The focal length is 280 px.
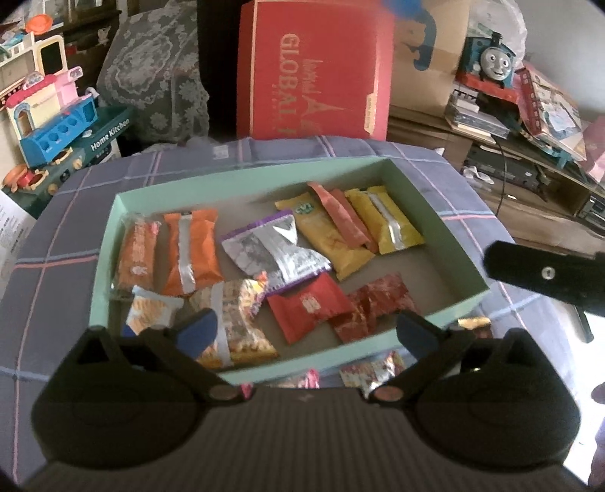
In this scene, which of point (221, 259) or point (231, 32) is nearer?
point (221, 259)

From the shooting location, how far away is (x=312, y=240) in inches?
12.79

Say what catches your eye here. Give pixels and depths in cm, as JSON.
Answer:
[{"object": "silver wrapper", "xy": [275, 253], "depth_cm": 28.1}]

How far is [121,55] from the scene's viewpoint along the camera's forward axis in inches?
28.25

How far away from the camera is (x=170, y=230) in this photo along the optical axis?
1.020ft

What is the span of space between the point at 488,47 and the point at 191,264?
2.752 ft

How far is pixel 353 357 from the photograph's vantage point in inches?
9.20

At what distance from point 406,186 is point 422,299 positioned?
15.6 centimetres

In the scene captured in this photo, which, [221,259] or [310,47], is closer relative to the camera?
[221,259]

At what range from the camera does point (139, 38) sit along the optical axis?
0.705 metres

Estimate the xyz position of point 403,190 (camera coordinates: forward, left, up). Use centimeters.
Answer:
(36.8, -13.6, 7.3)

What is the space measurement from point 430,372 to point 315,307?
197mm

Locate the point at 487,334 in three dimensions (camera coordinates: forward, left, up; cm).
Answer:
(25.6, -20.5, -10.3)

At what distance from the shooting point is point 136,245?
10.61 inches

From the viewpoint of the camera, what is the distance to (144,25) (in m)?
0.692

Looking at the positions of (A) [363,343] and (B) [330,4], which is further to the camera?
(B) [330,4]

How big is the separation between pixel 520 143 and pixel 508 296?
653 millimetres

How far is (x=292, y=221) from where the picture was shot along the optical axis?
0.331 m
